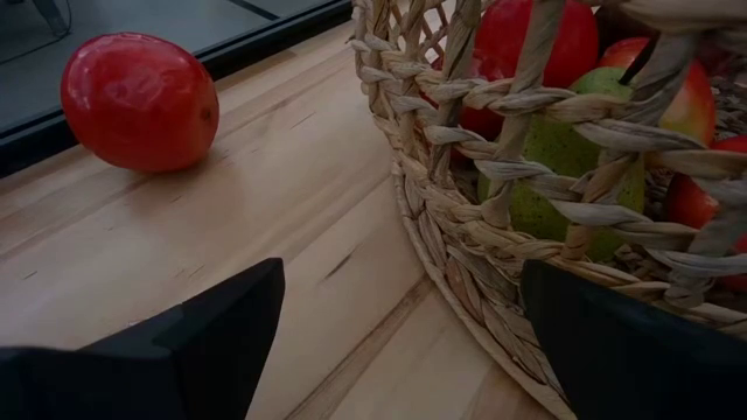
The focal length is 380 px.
### If the gripper were to line up with the red tomato @ (138, 89), would it shift left or right? Answer in a sentence.
Relative to the end effector, the red tomato @ (138, 89) falls on the left.

### if the hand moves 300 mm straight ahead, does it still fall short of the red tomato @ (138, 89)
no

